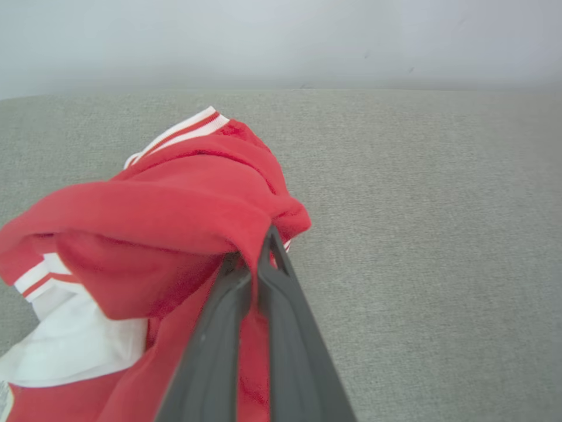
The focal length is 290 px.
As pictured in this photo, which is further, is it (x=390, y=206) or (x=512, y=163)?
(x=512, y=163)

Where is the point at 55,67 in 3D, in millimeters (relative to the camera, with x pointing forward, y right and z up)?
(339, -301, 192)

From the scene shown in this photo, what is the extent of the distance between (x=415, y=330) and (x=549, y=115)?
313 mm

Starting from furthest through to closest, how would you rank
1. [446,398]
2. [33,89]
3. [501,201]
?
[33,89]
[501,201]
[446,398]

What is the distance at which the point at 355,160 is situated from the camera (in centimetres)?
25.6

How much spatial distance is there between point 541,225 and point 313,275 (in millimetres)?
211

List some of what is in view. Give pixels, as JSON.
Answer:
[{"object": "cloth", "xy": [158, 217]}]

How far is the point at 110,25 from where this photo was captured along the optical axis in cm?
30.5

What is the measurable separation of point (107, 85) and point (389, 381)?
47.5 cm

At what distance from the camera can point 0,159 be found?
211 millimetres

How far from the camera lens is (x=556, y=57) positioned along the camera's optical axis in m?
0.474

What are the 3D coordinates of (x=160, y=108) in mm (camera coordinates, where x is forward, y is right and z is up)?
(257, -114, 97)

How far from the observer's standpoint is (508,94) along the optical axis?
339 millimetres

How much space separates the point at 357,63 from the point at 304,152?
0.261 m

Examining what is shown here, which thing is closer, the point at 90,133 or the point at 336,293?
the point at 336,293

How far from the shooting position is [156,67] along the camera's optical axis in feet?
1.216

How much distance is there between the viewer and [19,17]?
0.897 feet

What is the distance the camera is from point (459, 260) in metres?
0.232
